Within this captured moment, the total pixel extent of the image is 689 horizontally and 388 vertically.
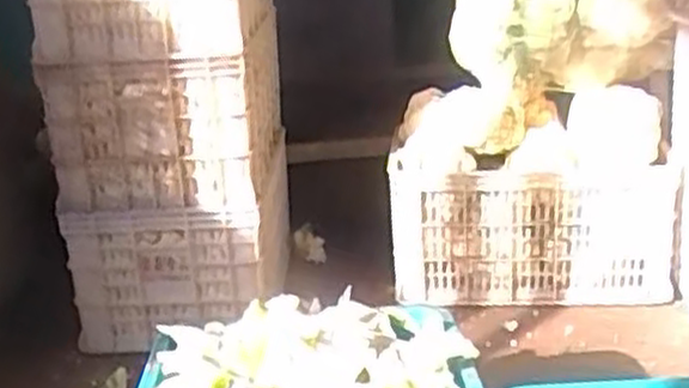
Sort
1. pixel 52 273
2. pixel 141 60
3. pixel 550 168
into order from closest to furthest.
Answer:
1. pixel 141 60
2. pixel 550 168
3. pixel 52 273

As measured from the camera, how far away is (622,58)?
5.631 ft

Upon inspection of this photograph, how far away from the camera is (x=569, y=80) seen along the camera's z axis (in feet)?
5.902

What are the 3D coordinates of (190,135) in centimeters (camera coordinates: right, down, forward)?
(-25.8, -9.8, 151.4)

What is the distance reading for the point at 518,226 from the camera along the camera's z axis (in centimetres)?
168.5

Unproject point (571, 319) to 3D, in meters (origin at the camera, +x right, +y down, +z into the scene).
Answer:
(0.415, 0.228, 1.660)

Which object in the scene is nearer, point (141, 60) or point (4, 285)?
point (141, 60)

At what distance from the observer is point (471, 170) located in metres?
1.746

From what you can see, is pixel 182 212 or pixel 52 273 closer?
pixel 182 212

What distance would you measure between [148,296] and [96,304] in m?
0.092

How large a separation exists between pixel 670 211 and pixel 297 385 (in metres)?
0.977

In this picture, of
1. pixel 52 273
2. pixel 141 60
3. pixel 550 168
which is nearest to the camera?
pixel 141 60

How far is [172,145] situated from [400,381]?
0.722 meters

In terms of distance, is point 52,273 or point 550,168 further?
point 52,273

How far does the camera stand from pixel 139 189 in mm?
1543

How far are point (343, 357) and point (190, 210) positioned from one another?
0.669m

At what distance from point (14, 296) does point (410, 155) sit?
798mm

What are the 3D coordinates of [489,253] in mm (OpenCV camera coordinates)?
(275, 112, 1715)

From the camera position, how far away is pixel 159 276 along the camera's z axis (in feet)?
5.260

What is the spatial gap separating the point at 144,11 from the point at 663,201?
0.976 meters

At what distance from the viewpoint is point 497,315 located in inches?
66.29

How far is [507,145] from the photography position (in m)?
1.751

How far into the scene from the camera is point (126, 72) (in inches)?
57.45
